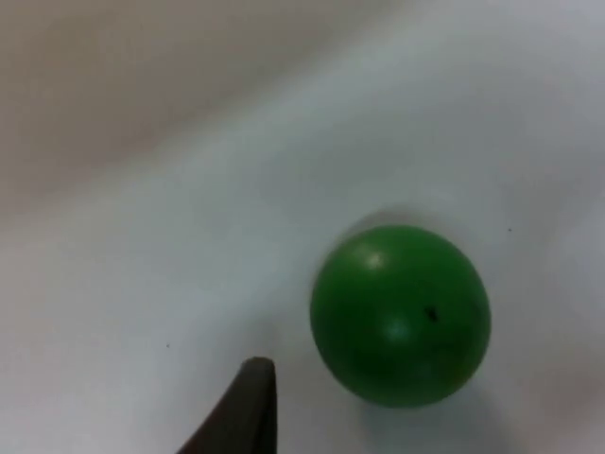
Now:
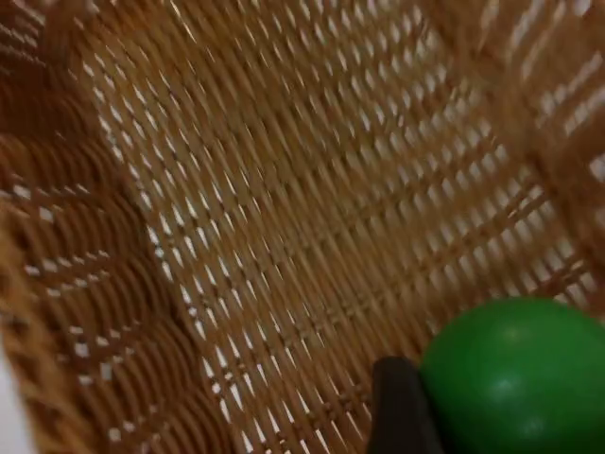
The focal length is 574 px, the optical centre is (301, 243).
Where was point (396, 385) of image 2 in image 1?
on the gripper
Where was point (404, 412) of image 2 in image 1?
on the gripper
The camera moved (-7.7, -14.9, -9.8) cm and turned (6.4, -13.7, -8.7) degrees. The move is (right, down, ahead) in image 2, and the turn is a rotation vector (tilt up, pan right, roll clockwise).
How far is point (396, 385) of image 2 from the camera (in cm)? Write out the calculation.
In image 1: it moves with the camera, so can't triangulate
Depth: about 9.9 cm
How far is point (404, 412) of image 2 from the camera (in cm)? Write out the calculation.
In image 1: it moves with the camera, so can't triangulate
Depth: about 8.9 cm
